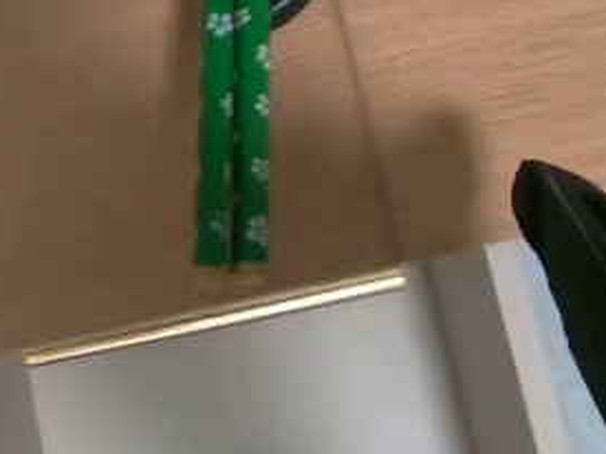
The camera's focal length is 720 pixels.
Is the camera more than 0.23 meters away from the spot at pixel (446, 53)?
no
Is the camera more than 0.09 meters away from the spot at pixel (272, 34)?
yes
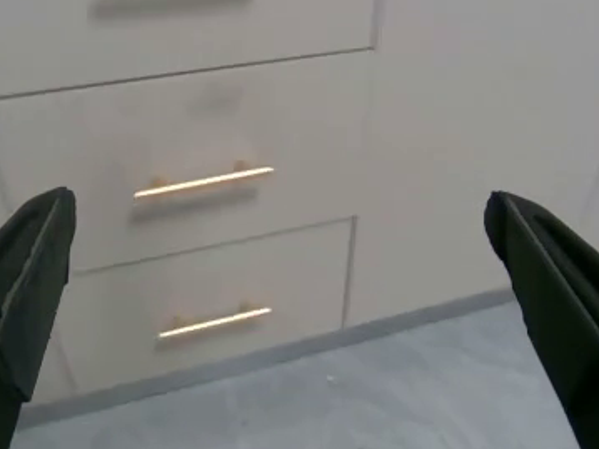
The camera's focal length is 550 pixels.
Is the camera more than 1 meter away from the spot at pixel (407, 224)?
no
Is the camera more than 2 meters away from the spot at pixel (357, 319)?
no
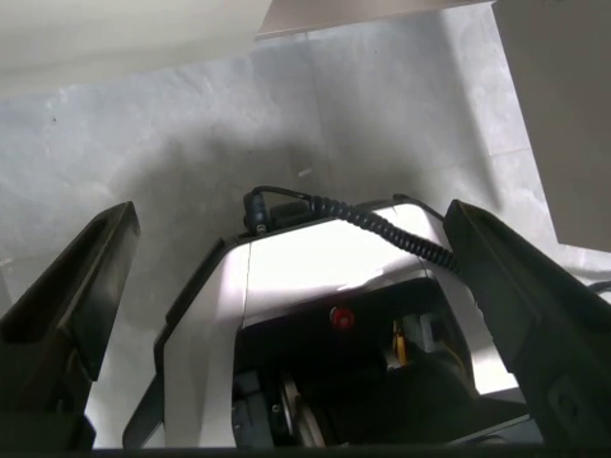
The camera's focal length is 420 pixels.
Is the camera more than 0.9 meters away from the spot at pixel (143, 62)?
no
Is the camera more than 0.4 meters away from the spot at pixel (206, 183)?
yes
